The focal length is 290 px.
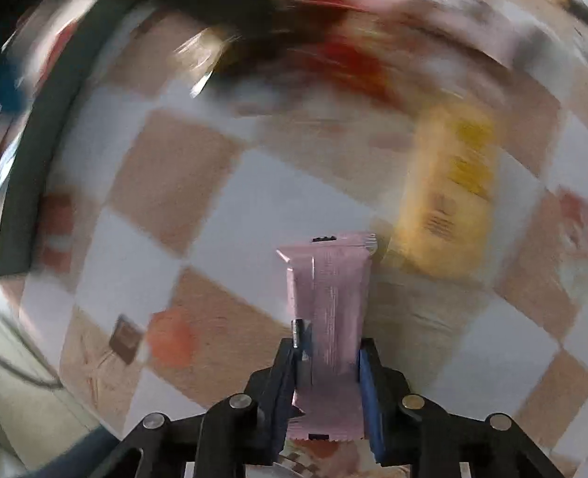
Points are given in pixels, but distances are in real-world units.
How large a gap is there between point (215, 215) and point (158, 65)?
0.434ft

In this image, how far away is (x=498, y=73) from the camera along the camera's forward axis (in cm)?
12.7

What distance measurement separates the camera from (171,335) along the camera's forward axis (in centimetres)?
16.0

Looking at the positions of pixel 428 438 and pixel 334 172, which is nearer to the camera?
pixel 428 438

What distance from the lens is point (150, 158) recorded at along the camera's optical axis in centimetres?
16.7

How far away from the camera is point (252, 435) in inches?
2.44

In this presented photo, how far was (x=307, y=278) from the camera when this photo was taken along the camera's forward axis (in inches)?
4.48

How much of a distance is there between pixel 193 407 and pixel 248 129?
0.570ft

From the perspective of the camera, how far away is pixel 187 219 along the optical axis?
0.160 metres

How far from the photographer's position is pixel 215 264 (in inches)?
6.17

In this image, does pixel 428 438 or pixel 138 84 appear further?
pixel 138 84

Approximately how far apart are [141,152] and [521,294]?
0.253 meters

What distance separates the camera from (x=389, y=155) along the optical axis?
0.142 metres

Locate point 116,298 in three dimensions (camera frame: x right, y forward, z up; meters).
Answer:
(-0.123, 0.168, -0.036)

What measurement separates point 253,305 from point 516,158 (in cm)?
17.5

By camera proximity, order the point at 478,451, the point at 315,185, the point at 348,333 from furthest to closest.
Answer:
the point at 315,185
the point at 348,333
the point at 478,451

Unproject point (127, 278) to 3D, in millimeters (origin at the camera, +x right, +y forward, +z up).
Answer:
(-111, 167, -23)

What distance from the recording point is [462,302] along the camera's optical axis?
0.433 ft

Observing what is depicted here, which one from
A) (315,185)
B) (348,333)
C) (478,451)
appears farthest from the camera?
(315,185)

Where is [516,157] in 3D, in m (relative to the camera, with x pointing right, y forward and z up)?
(0.127, 0.127, 0.053)

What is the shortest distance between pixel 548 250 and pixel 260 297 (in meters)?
0.175

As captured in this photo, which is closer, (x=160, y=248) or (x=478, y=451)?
(x=478, y=451)

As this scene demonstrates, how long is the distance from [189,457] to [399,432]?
60mm
